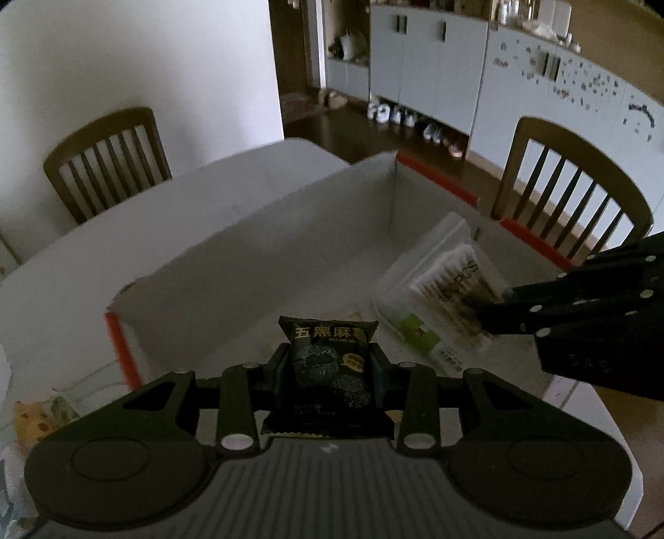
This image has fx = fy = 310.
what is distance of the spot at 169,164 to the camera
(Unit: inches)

I'd estimate 41.5 inches.

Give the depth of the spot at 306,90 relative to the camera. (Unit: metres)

I'd estimate 2.748 metres.

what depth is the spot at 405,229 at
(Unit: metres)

Its depth is about 0.304 metres.

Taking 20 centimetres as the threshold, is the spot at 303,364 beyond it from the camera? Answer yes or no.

No.

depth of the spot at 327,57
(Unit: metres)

Estimated at 2.416 metres.

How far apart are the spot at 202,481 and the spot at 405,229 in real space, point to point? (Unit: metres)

approx 0.291 metres

